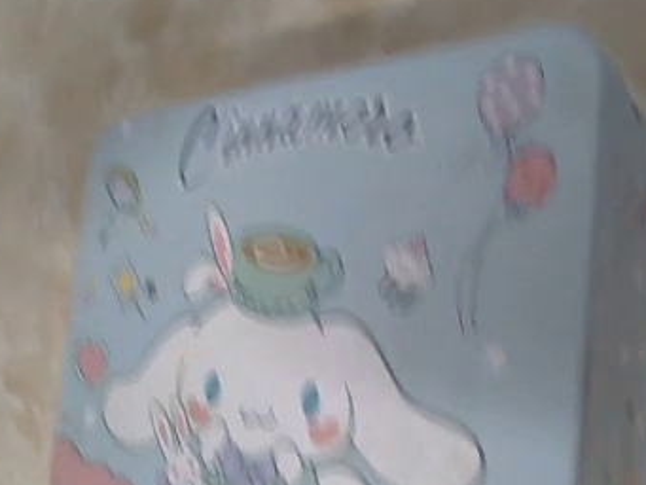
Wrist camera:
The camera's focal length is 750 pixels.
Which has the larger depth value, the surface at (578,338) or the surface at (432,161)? the surface at (432,161)
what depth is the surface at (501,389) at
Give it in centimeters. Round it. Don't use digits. fifteen centimetres
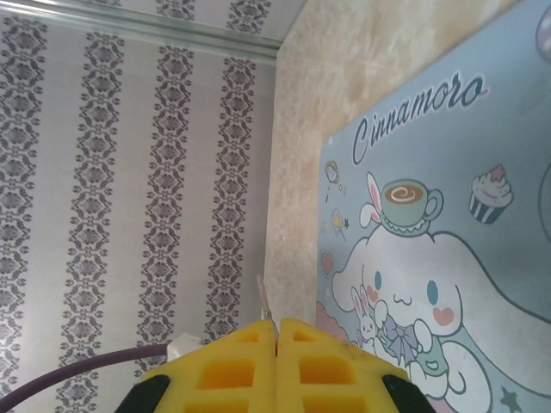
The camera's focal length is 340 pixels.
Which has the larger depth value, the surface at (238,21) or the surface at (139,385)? the surface at (238,21)
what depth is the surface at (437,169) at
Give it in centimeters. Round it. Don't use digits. twelve centimetres
